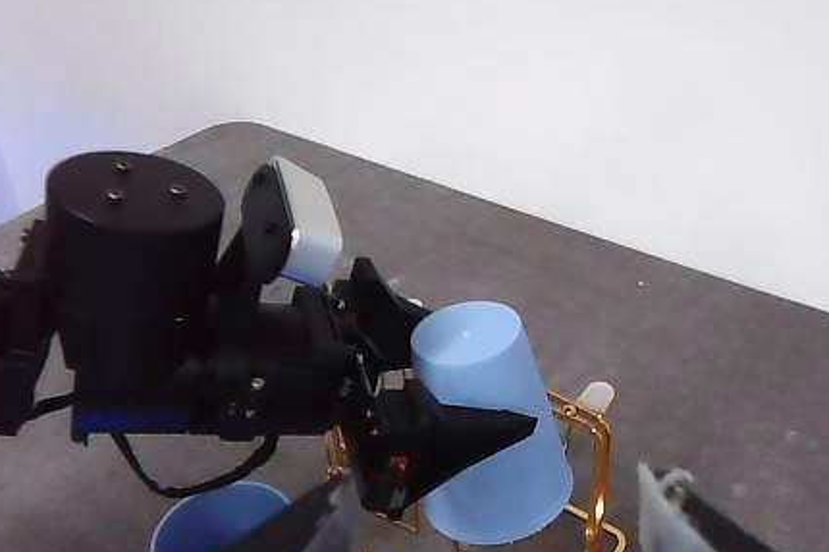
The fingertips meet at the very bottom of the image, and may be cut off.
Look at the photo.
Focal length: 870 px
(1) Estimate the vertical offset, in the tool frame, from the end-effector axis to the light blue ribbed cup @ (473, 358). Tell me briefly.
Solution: It's 8.3cm down in the gripper's frame.
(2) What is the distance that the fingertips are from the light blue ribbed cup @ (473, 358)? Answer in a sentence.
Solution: Measured at the fingertips, my distance to the light blue ribbed cup @ (473, 358) is 26.8cm.
